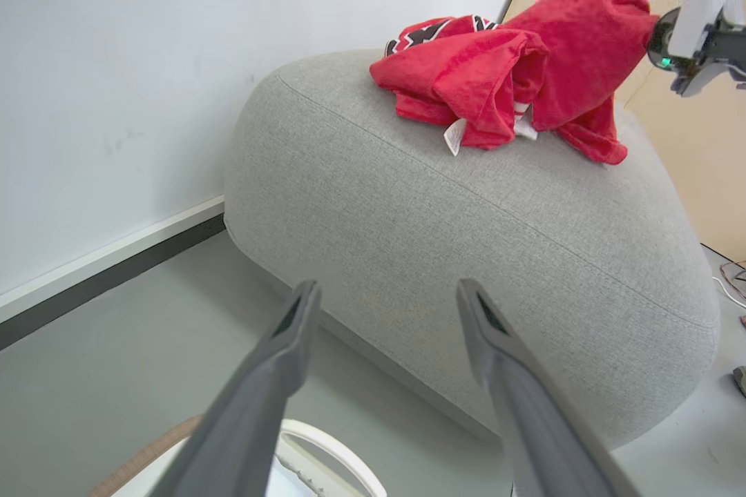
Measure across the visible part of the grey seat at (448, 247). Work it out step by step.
Real span ≈ 52.8 cm
Edges: (226, 191), (718, 316)
Span in pixels = sqrt((718 - 226)^2 + (316 - 191)^2) = 508 px
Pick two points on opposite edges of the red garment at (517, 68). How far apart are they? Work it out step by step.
Real span ≈ 21.1 cm
Edges: (386, 53), (622, 81)
Span in pixels = sqrt((622 - 386)^2 + (81 - 53)^2) = 238 px
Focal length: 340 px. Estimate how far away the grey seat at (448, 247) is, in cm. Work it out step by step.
Depth = focal length * real span / span in pixels = 340 * 52.8 / 508 = 35.3 cm
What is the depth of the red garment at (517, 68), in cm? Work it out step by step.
Depth = focal length * real span / span in pixels = 340 * 21.1 / 238 = 30.1 cm
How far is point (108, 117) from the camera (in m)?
0.346
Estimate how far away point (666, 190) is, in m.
0.383
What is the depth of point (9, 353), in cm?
36.7
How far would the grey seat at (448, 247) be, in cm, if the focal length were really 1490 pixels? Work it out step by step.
Depth = focal length * real span / span in pixels = 1490 * 52.8 / 508 = 154.9 cm
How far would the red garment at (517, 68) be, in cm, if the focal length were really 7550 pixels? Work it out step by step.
Depth = focal length * real span / span in pixels = 7550 * 21.1 / 238 = 669.3 cm
